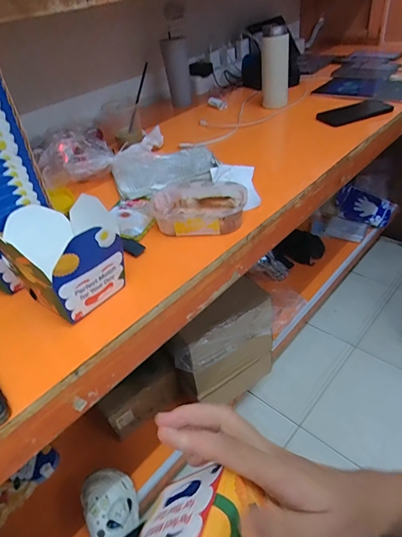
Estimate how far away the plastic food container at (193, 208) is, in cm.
58.8
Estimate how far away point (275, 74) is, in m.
0.962
